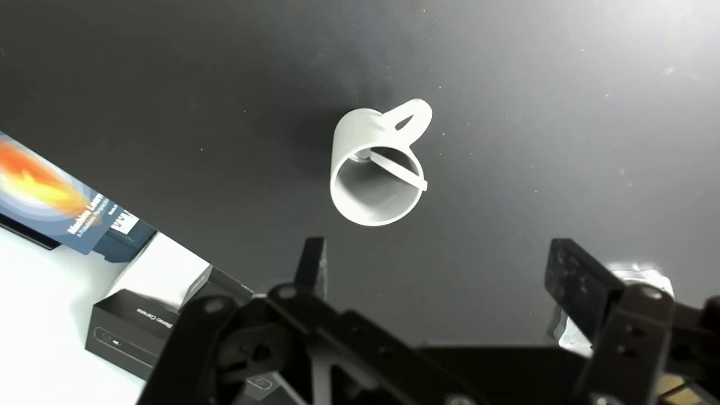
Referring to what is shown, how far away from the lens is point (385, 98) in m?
0.46

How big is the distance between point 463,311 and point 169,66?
1.718ft

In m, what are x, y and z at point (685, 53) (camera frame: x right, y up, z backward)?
(0.371, 0.173, -0.473)

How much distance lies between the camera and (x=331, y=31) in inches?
16.69

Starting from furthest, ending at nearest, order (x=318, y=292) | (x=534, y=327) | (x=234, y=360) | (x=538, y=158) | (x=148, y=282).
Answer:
1. (x=148, y=282)
2. (x=534, y=327)
3. (x=538, y=158)
4. (x=318, y=292)
5. (x=234, y=360)

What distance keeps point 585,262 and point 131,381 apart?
0.90 m

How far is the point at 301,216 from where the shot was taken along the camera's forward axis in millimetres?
531

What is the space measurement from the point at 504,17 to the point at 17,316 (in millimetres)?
911

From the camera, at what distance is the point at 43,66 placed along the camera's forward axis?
41.3 centimetres

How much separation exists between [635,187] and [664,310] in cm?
54.0

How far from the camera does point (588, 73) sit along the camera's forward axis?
47.3 centimetres

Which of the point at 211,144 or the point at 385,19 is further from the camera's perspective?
the point at 211,144

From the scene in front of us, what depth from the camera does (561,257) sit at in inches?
5.93

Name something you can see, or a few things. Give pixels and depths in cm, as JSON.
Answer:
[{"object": "blue printed cover", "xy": [50, 196], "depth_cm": 72.9}, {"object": "slim white spoon", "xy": [397, 170], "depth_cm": 39.1}]

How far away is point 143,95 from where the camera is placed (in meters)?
0.44

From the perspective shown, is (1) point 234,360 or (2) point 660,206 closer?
(1) point 234,360

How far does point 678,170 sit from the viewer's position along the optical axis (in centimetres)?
55.2

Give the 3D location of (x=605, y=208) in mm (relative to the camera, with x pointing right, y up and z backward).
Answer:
(338, -6, -573)
